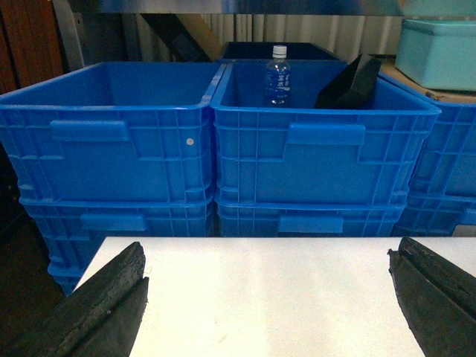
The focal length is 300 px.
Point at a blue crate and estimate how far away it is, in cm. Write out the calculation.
Location: (296, 154)
Edge pixels: (217, 131), (428, 134)
Apparent size = sqrt((428 - 217)**2 + (134 - 131)**2) = 211 px
Physical size ~ 29.7 cm
Distance = focal length * physical size / apparent size = 300 * 29.7 / 211 = 42.2 cm
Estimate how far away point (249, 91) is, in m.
0.780
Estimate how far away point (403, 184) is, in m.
0.466
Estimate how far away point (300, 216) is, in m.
0.486
